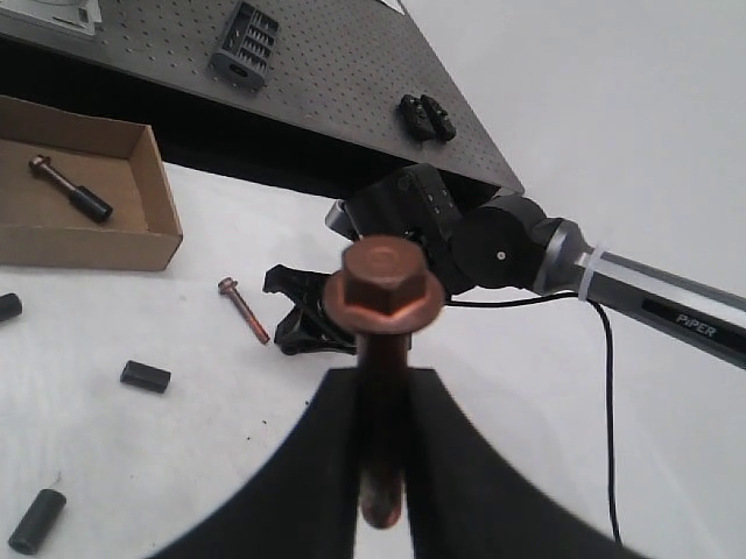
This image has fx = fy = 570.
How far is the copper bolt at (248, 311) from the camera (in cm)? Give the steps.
Physical size: about 7.2 cm
Edges: (222, 279), (270, 338)
Size in pixels = sqrt((270 - 222)^2 + (338 - 279)^2) = 76 px
Depth = focal length * physical size / size in pixels = 570 * 7.2 / 76 = 54.0 cm
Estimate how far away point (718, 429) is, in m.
0.772
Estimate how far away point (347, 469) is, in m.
0.089
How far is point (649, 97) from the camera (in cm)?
88.0
